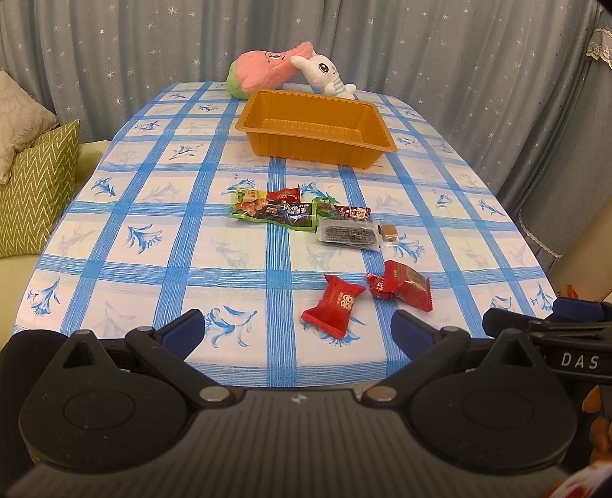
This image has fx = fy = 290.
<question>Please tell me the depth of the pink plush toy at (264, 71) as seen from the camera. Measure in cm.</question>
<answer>roughly 62.2 cm</answer>
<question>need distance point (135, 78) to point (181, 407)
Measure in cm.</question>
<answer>roughly 113.3 cm</answer>
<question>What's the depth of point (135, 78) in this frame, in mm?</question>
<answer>roughly 794 mm</answer>
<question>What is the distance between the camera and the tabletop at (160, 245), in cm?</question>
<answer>roughly 33.1 cm</answer>
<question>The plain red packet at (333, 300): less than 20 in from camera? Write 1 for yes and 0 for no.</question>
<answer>1</answer>
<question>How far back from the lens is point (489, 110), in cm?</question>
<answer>roughly 97.5 cm</answer>
